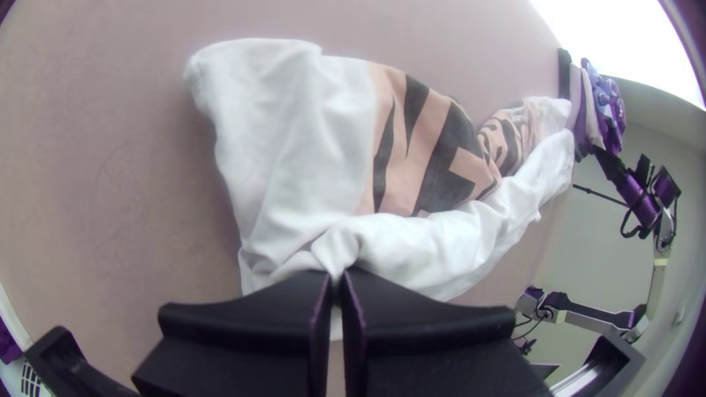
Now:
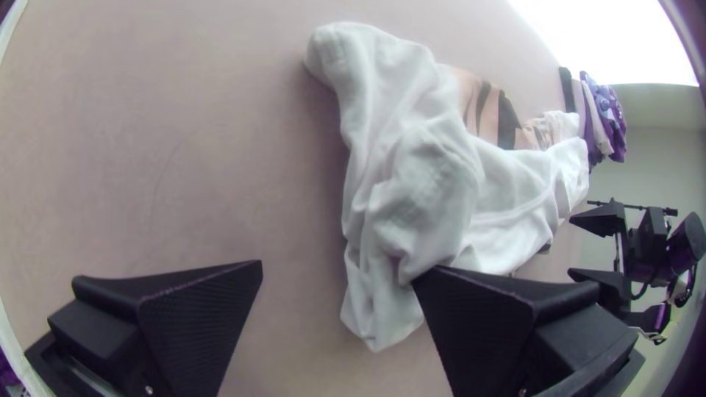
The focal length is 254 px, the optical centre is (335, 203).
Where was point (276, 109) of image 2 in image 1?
[168, 133]
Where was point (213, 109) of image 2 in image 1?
[120, 139]
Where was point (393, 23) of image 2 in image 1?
[308, 9]
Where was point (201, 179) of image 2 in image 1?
[119, 198]
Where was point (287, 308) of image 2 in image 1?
[197, 292]
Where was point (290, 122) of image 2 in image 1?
[181, 143]
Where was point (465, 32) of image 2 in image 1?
[420, 7]
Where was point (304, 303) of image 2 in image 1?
[210, 290]
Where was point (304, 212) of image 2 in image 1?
[199, 220]
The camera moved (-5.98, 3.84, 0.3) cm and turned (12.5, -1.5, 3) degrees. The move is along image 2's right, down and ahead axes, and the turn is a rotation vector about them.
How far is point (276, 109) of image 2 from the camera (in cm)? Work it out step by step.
Match in image 1: (168, 133)
Lens distortion: too large to triangulate
Depth ≈ 11.8 cm
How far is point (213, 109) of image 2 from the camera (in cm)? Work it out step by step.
Match in image 1: (120, 139)
Lens distortion: too large to triangulate
Depth ≈ 10.4 cm
